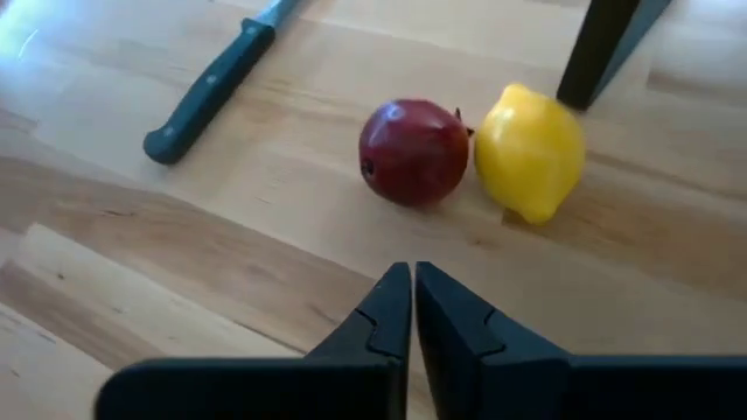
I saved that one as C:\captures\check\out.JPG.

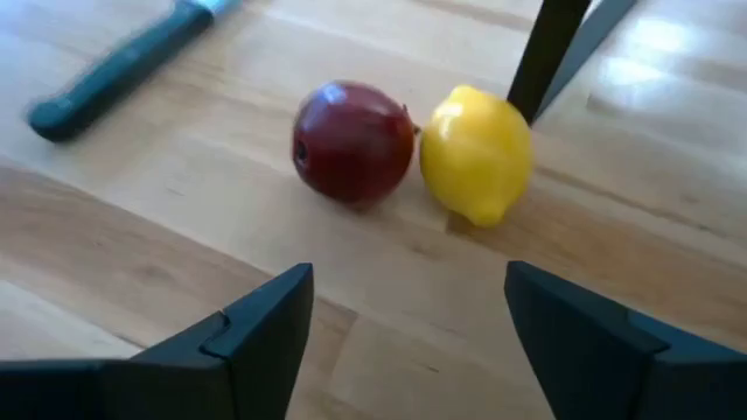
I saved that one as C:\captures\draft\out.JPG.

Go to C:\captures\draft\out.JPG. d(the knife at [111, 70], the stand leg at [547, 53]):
20.4 centimeters
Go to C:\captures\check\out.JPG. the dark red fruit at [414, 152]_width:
4.7 centimeters
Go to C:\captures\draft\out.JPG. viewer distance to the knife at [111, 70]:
18.7 centimeters
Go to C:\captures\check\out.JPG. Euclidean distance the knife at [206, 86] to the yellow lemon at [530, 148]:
18.3 centimeters
